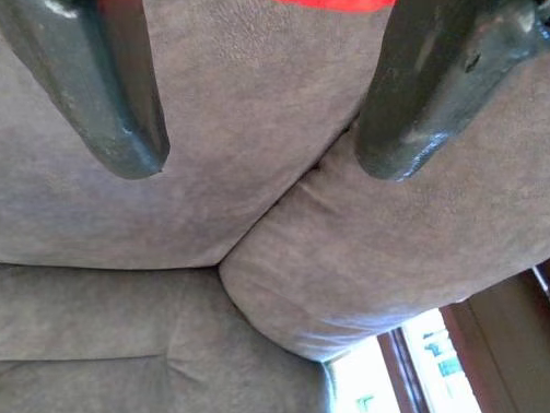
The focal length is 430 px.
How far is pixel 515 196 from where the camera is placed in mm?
363

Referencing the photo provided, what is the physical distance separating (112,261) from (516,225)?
1.609 feet

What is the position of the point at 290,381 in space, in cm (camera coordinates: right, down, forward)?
(2.4, 27.6, 68.4)

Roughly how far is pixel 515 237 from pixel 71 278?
54.4cm

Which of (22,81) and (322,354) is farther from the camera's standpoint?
(322,354)

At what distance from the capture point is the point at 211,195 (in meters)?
0.478

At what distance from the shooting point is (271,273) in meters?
0.594

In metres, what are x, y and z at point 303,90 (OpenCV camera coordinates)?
(0.025, -0.103, 0.376)

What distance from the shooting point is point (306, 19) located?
1.066ft

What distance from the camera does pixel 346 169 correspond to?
0.433m

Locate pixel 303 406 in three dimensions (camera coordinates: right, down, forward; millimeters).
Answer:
(44, 316, 687)

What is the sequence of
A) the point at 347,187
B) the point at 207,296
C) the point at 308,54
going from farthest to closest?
the point at 207,296, the point at 347,187, the point at 308,54

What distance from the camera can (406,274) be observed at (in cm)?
47.4

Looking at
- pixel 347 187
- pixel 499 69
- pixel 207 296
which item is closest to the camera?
pixel 499 69

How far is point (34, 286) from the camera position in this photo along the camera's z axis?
0.567 metres

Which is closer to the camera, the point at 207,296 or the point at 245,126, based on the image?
the point at 245,126

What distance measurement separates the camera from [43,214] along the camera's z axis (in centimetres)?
45.4

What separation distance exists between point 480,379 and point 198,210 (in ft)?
3.352

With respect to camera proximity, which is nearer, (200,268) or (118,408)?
(118,408)

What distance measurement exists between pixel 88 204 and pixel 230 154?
0.166 metres

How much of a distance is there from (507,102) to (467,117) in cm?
29.8

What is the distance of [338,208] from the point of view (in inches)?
17.98

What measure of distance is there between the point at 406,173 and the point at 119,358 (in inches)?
23.48
